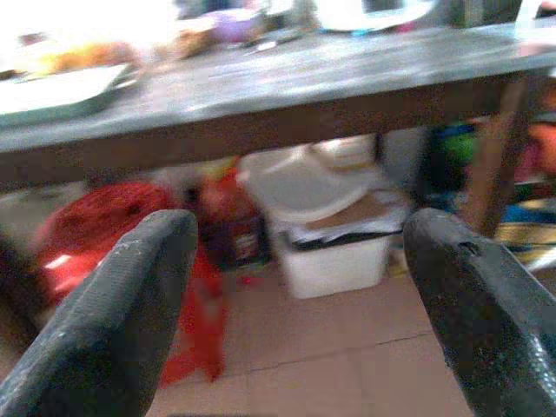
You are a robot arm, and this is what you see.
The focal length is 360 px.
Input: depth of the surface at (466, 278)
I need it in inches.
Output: 2.7
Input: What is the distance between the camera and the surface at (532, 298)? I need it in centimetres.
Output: 6.1
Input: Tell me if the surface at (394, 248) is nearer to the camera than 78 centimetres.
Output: no
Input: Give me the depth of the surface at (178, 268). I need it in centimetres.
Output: 8.4
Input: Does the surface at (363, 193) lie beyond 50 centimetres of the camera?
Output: yes
